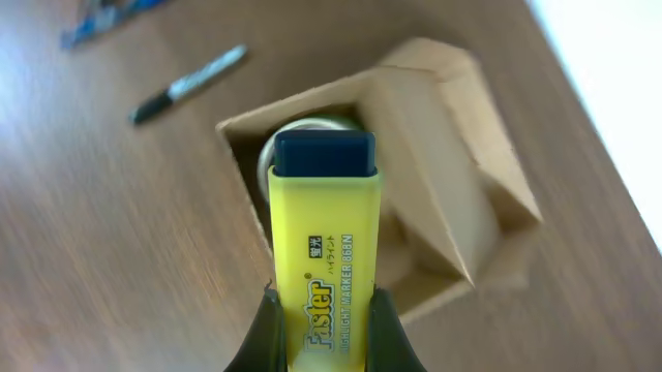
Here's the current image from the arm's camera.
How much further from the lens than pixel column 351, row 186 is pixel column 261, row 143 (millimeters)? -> 263
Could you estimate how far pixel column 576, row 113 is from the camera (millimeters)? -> 416
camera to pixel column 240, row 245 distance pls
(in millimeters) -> 335
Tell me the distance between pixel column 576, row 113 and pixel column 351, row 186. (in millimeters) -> 470
